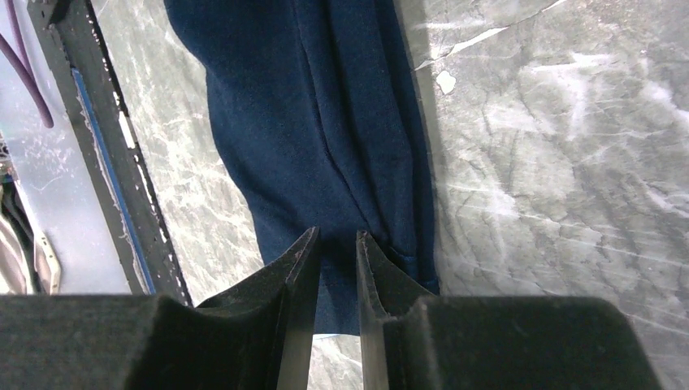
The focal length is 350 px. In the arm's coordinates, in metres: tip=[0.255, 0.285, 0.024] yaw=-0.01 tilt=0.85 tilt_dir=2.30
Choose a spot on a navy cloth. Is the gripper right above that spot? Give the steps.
Navy cloth: at (317, 127)
Spot straight below the gripper: (345, 233)
Offset right in the image ≈ -0.014 m
Offset up in the image ≈ 0.044 m
Image right, in the arm's axes = (cos(yaw), sin(yaw)) = (cos(-0.01), sin(-0.01)) = (1.000, -0.010)
Image up, in the arm's axes = (-sin(yaw), cos(yaw)) = (0.010, 1.000)
Move = offset right × image right + offset up × image up = -0.014 × (1.000, -0.010) + 0.044 × (0.010, 1.000) = (-0.014, 0.044) m
Goal = tip + move = (0.255, 0.285) + (-0.014, 0.044) = (0.241, 0.329) m
Length of the move = √((-0.014)² + 0.044²) = 0.046 m
Lined up (within 0.02 m)? 0.046 ≥ 0.02, so no
